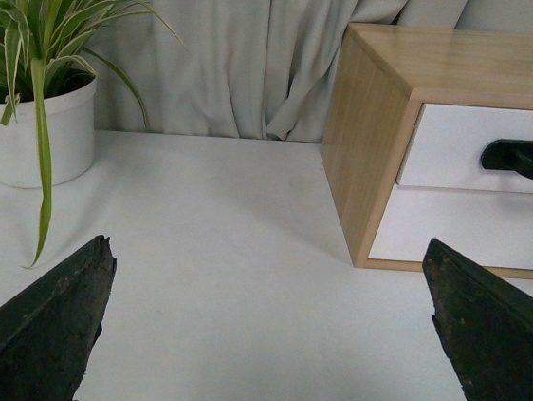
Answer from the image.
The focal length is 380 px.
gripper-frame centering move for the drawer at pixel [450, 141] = Right 0.181 metres, down 0.063 metres.
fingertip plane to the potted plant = 0.262 metres.
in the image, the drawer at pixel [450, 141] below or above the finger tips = Above.
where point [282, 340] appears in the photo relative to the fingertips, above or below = Below.
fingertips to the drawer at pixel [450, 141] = 0.290 metres.
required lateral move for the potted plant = Left.
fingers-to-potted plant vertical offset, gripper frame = Up 0.033 metres.
